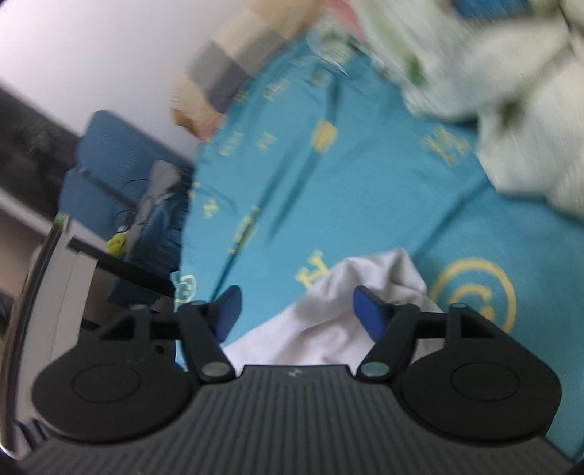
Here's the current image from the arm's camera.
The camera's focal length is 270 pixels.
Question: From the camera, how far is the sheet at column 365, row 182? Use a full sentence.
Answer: As far as I can tell, the sheet at column 365, row 182 is 29.9 centimetres from the camera.

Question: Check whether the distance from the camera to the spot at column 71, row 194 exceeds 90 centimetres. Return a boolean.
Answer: True

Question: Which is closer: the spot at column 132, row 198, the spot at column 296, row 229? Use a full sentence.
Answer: Comparing the spot at column 132, row 198 with the spot at column 296, row 229, the nearer to the camera is the spot at column 296, row 229.

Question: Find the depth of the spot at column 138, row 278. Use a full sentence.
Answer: Seen from the camera, the spot at column 138, row 278 lies at a depth of 82.8 centimetres.

